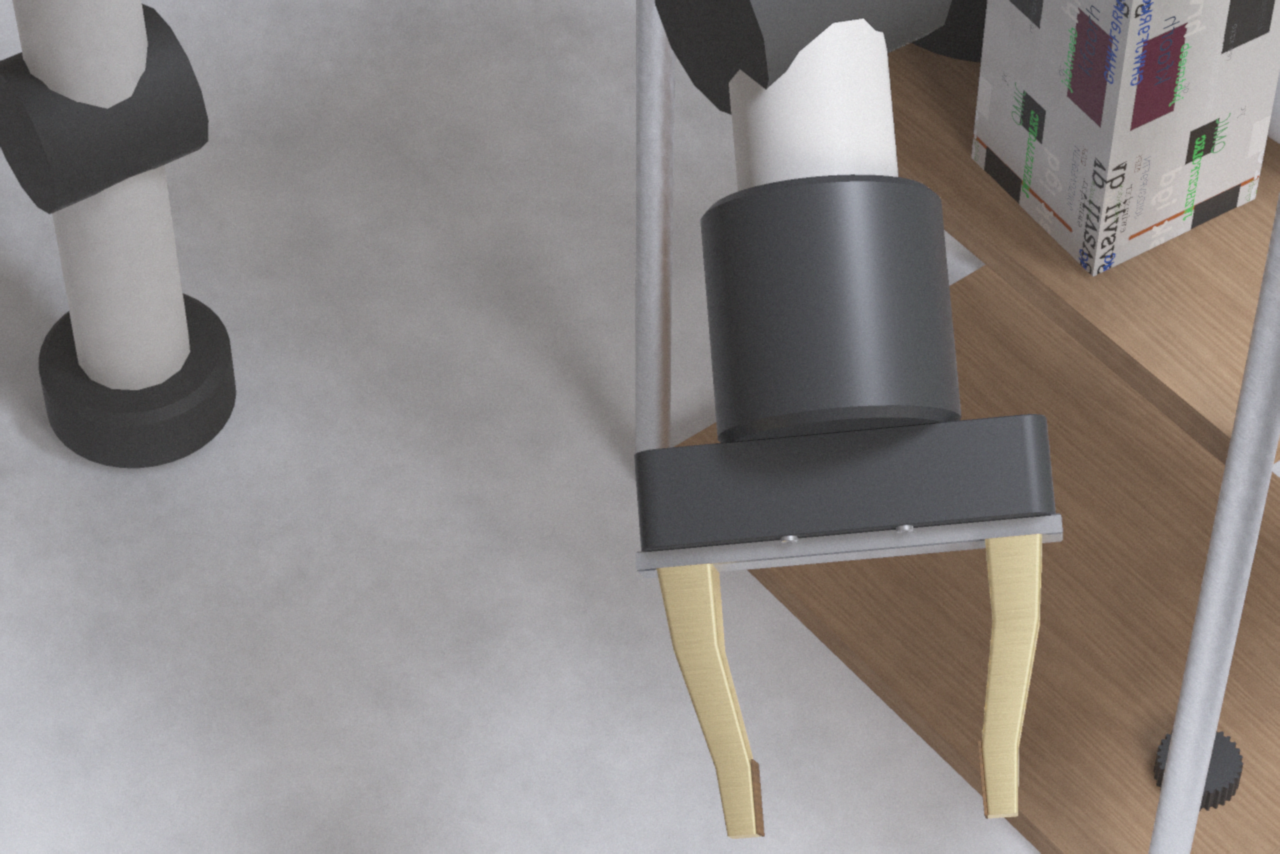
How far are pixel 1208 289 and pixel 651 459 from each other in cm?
23.5

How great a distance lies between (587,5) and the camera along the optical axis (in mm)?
1660

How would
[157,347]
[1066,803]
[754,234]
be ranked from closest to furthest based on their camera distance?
1. [754,234]
2. [1066,803]
3. [157,347]

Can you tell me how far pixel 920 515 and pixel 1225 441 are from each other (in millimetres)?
149

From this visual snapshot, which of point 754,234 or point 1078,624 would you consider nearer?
point 754,234

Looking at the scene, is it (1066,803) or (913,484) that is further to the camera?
(1066,803)

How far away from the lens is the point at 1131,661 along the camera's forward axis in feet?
4.495

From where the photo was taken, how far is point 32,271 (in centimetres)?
153.6

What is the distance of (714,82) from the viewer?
1028mm

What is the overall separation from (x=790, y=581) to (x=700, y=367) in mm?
139

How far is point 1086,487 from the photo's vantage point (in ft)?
4.701

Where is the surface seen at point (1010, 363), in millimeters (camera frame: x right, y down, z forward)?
(163, -28, 1481)

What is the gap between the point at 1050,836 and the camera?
131.2 cm

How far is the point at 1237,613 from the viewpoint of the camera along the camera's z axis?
1.126m

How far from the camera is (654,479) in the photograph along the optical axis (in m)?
0.994

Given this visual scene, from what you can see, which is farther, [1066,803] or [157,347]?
[157,347]

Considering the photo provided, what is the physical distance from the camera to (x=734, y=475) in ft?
3.250

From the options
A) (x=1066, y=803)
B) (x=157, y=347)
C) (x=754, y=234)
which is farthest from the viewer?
(x=157, y=347)

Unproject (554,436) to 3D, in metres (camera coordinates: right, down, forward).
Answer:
(-0.037, 0.004, 1.469)

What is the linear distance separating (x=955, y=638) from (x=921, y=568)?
0.128 feet

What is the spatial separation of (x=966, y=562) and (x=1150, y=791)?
134mm

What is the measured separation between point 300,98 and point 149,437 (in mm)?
244

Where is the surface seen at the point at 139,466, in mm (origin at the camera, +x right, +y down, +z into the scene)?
(-216, 17, 1450)
